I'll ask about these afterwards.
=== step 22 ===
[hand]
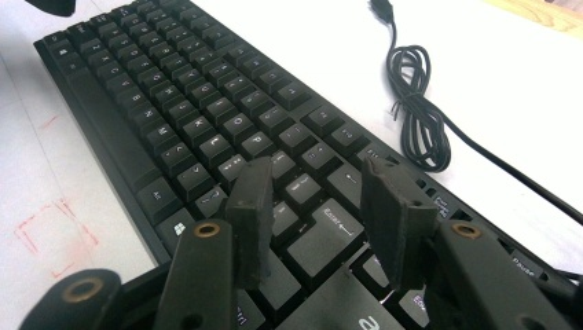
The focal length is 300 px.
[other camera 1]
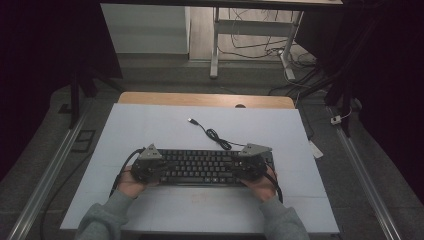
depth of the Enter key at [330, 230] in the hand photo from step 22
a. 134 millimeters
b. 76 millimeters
a

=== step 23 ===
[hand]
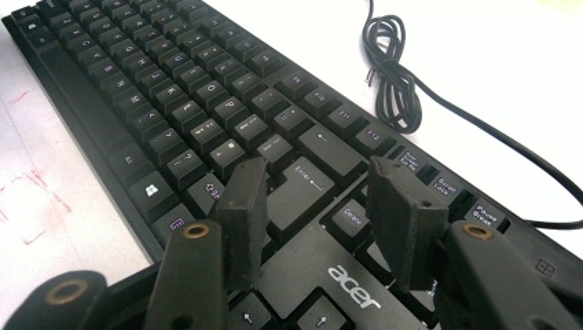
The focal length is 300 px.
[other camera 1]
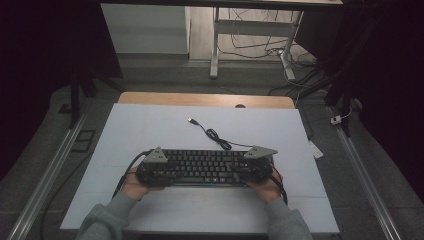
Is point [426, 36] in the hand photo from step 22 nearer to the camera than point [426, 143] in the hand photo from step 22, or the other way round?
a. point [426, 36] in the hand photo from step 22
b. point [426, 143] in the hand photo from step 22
b

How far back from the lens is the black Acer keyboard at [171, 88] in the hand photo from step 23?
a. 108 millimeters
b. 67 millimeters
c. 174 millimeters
c

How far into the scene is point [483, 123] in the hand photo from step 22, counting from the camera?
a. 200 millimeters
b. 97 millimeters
a

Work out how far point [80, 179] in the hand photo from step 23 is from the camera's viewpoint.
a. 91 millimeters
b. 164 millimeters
b

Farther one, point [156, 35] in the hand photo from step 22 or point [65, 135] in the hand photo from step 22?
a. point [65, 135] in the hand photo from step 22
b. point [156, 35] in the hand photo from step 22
b

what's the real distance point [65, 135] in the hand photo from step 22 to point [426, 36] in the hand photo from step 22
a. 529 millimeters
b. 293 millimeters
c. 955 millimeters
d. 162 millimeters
b

